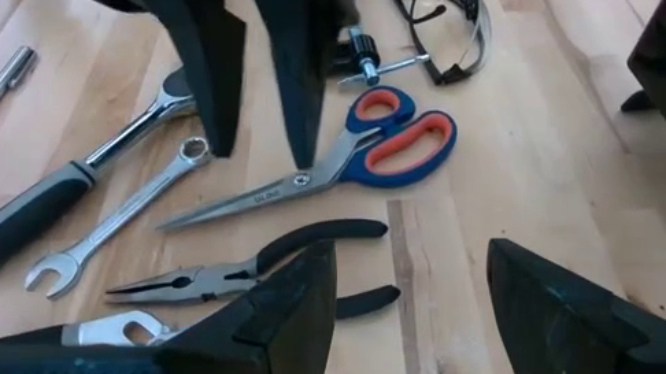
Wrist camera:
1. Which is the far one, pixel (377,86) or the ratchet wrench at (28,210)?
Pixel (377,86).
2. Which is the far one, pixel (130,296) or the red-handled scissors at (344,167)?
The red-handled scissors at (344,167).
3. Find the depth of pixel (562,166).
Roughly 12 inches.
